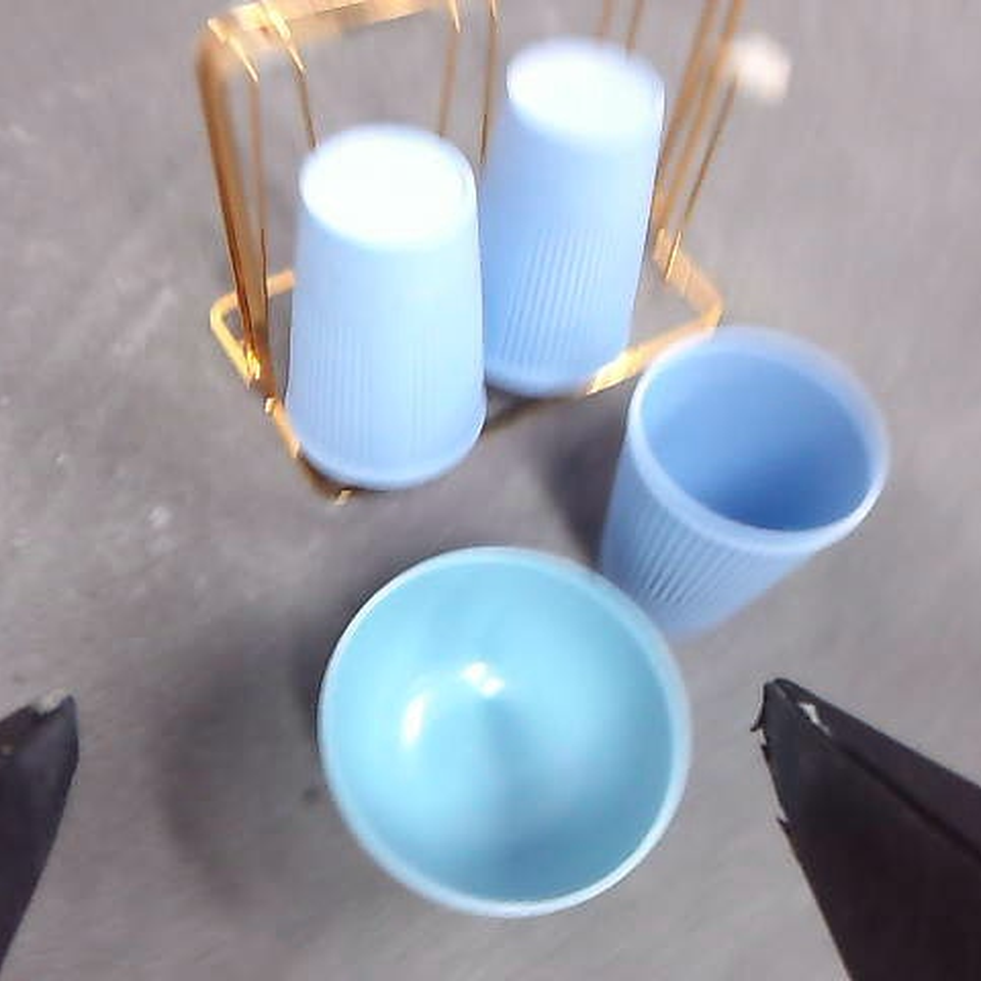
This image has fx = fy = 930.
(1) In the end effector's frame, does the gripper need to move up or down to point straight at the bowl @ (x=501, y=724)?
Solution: down
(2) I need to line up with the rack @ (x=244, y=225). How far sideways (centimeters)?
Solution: left: 6.8 centimeters
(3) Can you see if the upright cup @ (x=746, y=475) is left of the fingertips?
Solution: no
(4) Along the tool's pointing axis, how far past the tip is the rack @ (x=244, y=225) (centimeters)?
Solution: 26.0 centimeters
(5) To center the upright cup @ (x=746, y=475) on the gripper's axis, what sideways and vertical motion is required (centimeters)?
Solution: right: 12.5 centimeters, down: 5.0 centimeters
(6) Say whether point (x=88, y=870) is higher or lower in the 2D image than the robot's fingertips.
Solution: lower
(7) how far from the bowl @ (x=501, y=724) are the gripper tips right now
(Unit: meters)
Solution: 0.240 meters
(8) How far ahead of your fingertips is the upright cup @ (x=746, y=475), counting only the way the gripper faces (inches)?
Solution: 9.3 inches
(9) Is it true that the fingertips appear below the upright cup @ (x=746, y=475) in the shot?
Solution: yes
